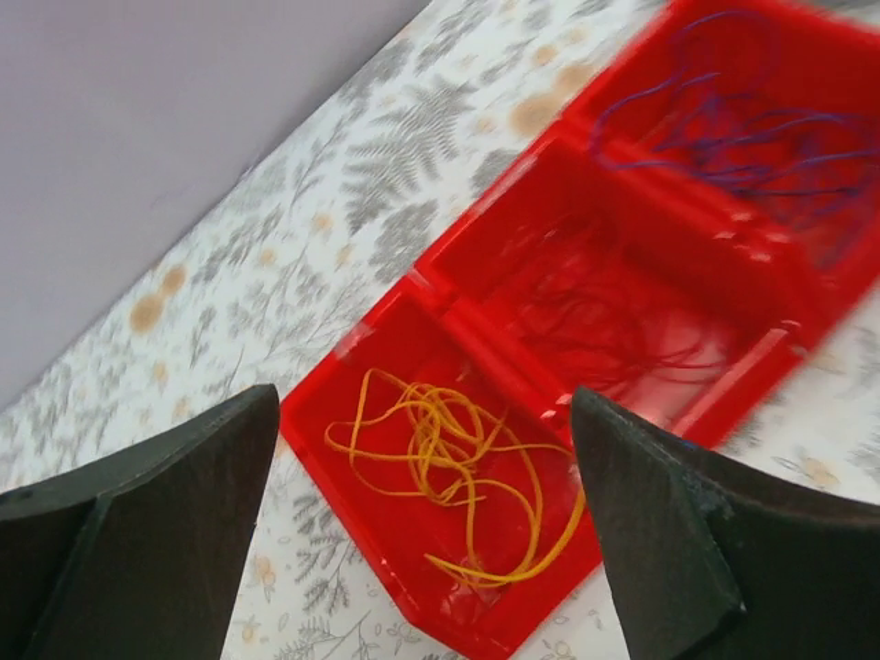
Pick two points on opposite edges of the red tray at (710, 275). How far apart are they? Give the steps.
True size ≈ 17.9 cm
Opposite edges: (495, 183), (738, 423)
Apparent size = √((738 − 495)² + (423 − 183)²) = 342 px
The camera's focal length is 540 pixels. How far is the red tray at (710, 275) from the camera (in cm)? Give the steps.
Distance from the camera = focal length × true size ÷ apparent size = 540 × 17.9 ÷ 342 = 28.3 cm
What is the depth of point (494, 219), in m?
0.31
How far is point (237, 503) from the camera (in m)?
0.12
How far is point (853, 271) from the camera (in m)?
0.26
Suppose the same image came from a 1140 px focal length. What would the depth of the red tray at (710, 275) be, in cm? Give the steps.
Distance from the camera = focal length × true size ÷ apparent size = 1140 × 17.9 ÷ 342 = 59.7 cm
